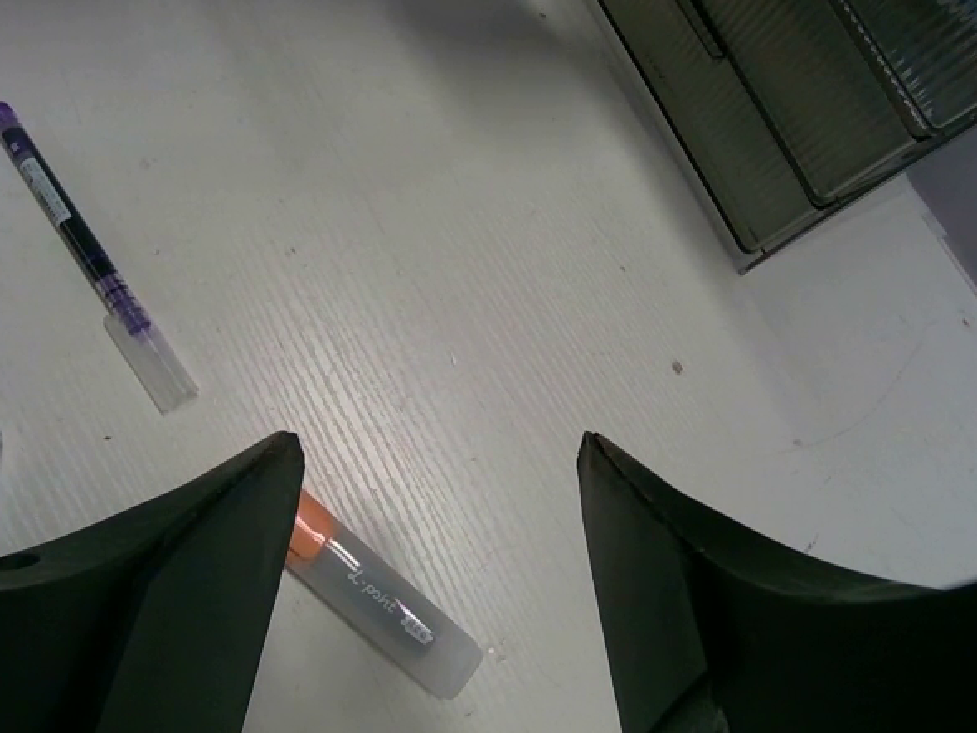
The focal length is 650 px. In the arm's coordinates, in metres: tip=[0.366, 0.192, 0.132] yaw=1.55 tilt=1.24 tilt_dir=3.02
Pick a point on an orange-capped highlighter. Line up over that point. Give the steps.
Orange-capped highlighter: pixel (327, 558)
Going straight down, the gripper lands at: (365, 514)
Error right in the picture ≈ -0.016 m
Error up in the picture ≈ -0.017 m
Picture right, in the arm's axes = (cos(yaw), sin(yaw)) = (cos(1.55), sin(1.55)) = (0.021, 1.000)
Picture up, in the arm's axes = (-sin(yaw), cos(yaw)) = (-1.000, 0.021)
Move = error right × picture right + error up × picture up = -0.016 × (0.021, 1.000) + (-0.017) × (-1.000, 0.021) = (0.017, -0.016) m
Goal = tip + move = (0.366, 0.192) + (0.017, -0.016) = (0.383, 0.176) m
Length of the move = √(0.017² + (-0.016)²) = 0.023 m
Lined up before the move (within 0.02 m)? 0.023 ≥ 0.02, so no
